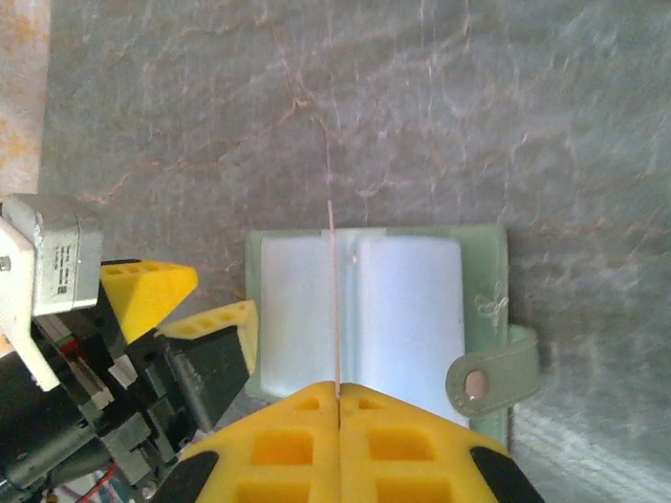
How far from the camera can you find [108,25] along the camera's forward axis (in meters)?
0.397

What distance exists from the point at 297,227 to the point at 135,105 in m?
0.230

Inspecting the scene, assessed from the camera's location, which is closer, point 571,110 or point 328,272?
point 571,110

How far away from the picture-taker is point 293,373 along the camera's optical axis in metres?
0.244

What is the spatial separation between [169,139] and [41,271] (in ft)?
0.665

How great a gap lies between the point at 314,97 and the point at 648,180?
0.167m

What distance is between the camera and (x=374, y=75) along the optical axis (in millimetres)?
210

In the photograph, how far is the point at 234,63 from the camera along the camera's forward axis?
27.9 centimetres

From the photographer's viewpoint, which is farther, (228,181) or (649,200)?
(228,181)

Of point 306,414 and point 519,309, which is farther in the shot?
point 519,309

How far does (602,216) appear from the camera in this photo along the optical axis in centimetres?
15.0

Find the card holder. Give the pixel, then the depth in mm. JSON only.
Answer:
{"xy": [482, 284], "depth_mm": 177}

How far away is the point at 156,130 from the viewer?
13.57 inches

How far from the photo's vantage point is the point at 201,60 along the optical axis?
303 mm

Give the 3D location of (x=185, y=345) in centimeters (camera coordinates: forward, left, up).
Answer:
(18.5, 7.0, -4.4)

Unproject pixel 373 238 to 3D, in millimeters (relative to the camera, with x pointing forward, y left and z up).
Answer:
(204, -17, 5)

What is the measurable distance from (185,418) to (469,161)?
0.185 meters

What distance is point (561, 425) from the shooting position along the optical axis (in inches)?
6.31
